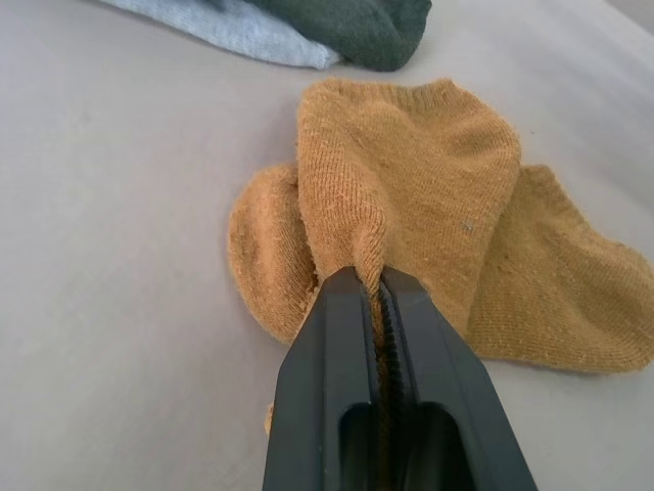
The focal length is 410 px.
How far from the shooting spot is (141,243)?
121 millimetres

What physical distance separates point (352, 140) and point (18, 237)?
0.104 m

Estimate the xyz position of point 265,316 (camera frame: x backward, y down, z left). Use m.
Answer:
(-0.111, 0.019, 0.017)

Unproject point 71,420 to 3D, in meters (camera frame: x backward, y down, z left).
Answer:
(-0.095, 0.041, 0.061)

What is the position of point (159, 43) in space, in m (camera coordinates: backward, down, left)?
(-0.166, -0.086, 0.070)

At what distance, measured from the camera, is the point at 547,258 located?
0.153 m

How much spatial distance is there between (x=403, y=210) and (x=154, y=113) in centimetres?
9.7

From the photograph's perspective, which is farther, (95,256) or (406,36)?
(406,36)

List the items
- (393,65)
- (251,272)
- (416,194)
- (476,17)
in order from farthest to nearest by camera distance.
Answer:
(476,17) → (393,65) → (416,194) → (251,272)

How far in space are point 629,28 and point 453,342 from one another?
430 mm

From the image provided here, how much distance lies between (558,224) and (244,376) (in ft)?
0.443

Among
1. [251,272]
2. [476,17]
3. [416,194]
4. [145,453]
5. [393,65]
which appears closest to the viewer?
[145,453]

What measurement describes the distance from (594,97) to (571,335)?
206 mm

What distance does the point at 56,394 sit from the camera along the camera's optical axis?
0.318ft

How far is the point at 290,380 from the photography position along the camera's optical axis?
2.42 inches

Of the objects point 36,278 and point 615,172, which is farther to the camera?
point 615,172

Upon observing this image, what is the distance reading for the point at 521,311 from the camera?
13.6cm

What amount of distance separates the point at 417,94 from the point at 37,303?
0.155 meters

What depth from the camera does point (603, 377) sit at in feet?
0.492

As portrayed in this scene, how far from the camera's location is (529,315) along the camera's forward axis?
13.6 centimetres

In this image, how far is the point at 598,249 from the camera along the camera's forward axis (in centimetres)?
15.6

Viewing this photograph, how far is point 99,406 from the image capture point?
0.098 m

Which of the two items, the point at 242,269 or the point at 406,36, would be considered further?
the point at 406,36
